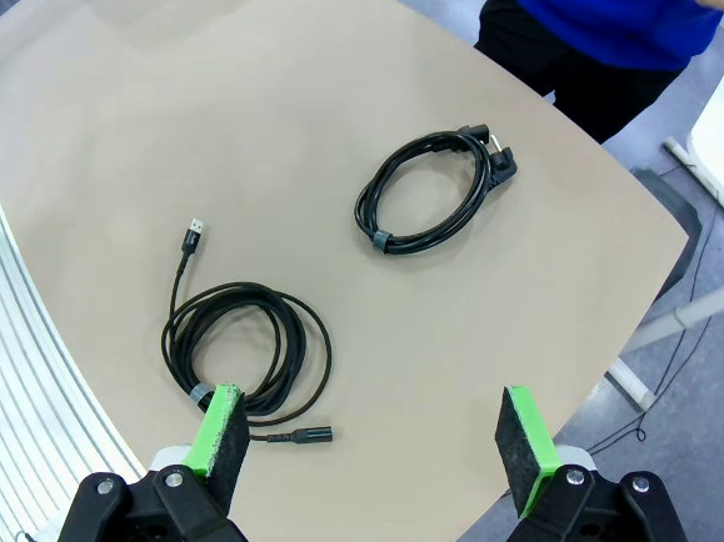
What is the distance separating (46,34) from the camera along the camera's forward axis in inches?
22.85

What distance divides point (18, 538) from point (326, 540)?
0.513 m

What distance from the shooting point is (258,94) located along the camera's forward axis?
501 millimetres

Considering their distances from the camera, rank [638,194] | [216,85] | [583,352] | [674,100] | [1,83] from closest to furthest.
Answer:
[583,352] → [638,194] → [216,85] → [1,83] → [674,100]

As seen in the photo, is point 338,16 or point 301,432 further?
point 338,16

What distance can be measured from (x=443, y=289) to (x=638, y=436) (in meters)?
1.194

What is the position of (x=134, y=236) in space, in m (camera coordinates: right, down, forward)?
(-0.241, -0.038, 0.438)

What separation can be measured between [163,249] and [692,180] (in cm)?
191.8

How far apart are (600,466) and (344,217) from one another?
1.197 metres

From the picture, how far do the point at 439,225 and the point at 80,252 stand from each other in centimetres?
38.3

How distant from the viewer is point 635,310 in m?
0.409

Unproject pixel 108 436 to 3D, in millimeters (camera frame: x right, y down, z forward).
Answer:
(-333, 215, 500)

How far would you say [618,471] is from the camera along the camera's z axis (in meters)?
1.131

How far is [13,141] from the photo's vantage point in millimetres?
496

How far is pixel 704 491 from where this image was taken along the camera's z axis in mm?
1081

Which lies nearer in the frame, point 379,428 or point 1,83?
point 379,428

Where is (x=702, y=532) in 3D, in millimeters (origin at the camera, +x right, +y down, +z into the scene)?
(1169, 881, 1030)

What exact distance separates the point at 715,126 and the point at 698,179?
131.5cm

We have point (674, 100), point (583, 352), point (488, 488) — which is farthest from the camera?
point (674, 100)

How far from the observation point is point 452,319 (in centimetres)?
40.8

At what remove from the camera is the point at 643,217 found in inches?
17.61

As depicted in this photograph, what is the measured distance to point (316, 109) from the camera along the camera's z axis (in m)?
0.491

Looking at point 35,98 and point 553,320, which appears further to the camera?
point 35,98
